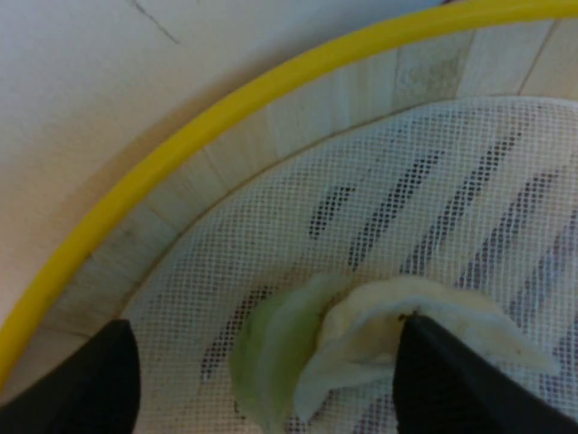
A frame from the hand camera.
### What's the 3D distance the green dumpling @ (270,355) to the surface at (375,50)?
Just about 74 millimeters.

### How far apart are the surface at (12,349) and the white dumpling @ (463,314) in real space, point to point?
They're about 99 millimeters apart.

### How far from the camera would you say the white dumpling @ (463,314) is?
Approximately 130 millimeters.

### Camera distance of the green dumpling @ (270,355)?
Approximately 127 millimeters.

### Check if the surface at (34,377) is closer to camera than the surface at (302,281). Write 1 for yes and 0 for no.
1

### Estimate how far from the lens the surface at (574,186) is.
The camera is 145 millimeters from the surface at (574,186).

### Compute the depth of the surface at (220,355) in camera coordinates.
Around 131 millimeters.

### How distant is the surface at (34,377) from the surface at (302,281)?
Estimated: 64 millimeters.

